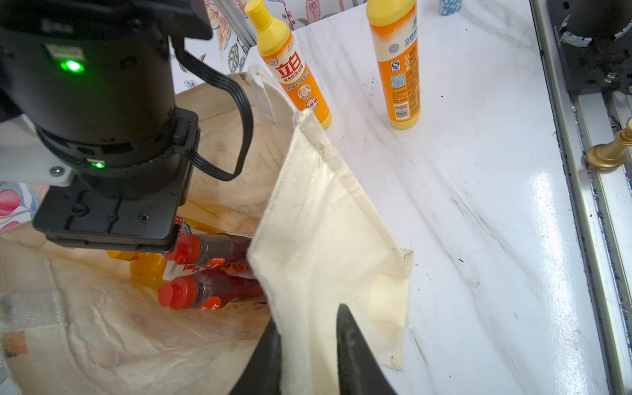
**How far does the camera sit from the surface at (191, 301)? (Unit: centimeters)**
22.5 cm

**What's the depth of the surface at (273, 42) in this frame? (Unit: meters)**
0.311 m

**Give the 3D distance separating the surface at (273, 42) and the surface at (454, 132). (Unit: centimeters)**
30.7 cm

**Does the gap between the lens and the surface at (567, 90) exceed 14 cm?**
yes

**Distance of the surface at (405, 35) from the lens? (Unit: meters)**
0.258 m

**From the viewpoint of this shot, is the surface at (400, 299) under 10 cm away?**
no

